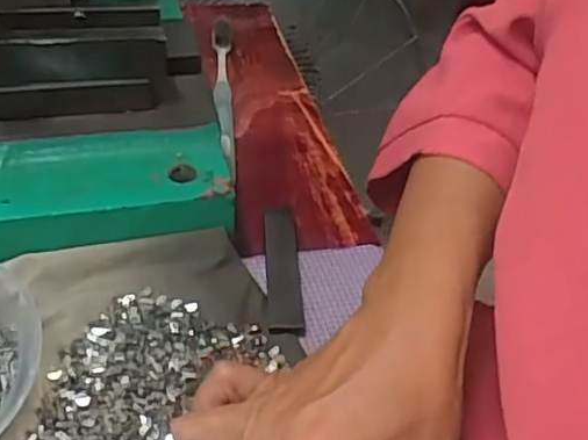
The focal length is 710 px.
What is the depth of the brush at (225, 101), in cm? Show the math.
Edges: (227, 22), (232, 183)
True span parallel to the image plane ≈ 11.5 cm
Apparent span = sqrt((232 - 227)^2 + (183 - 22)^2) = 161 px
Depth = focal length * true span / apparent span = 710 * 11.5 / 161 = 50.7 cm
